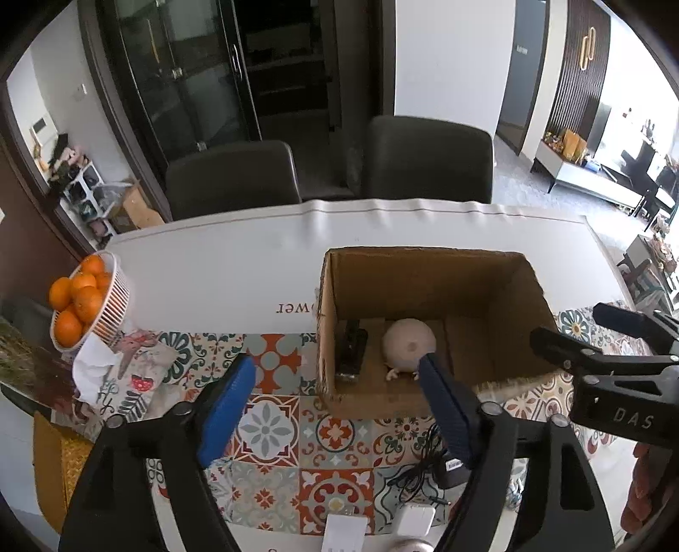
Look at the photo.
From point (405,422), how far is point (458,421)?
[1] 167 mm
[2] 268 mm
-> 2
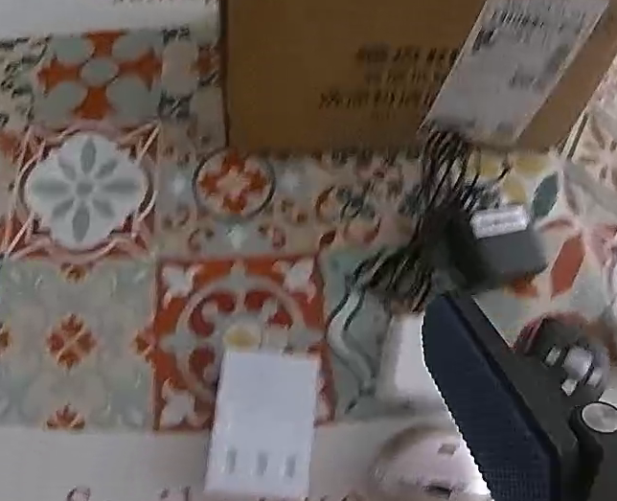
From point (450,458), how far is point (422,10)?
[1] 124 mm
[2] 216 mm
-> 2
